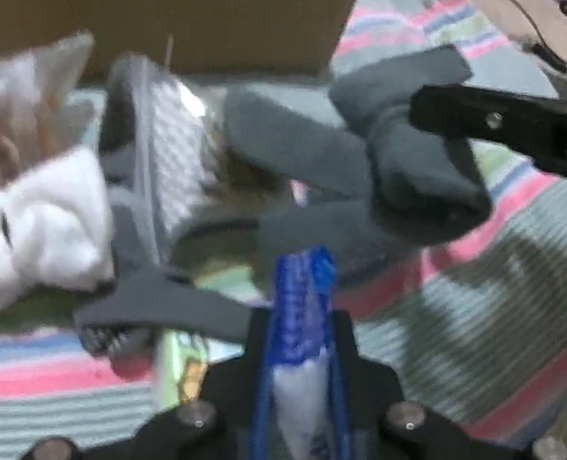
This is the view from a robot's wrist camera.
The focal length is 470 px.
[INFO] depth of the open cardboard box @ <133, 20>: 0.22 m
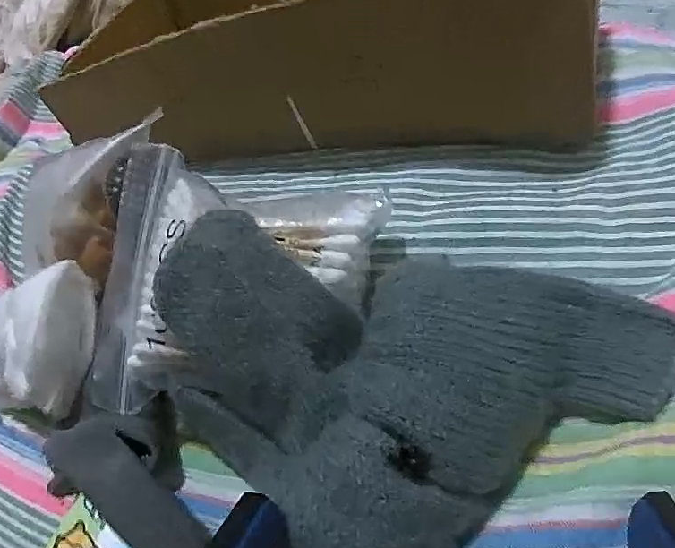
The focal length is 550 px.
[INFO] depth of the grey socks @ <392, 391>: 0.12 m
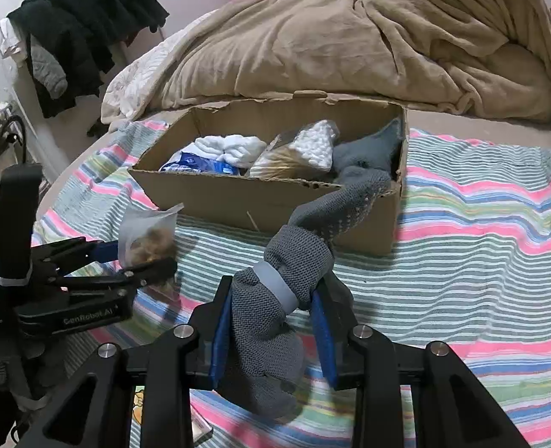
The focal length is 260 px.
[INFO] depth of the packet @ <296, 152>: 0.21 m
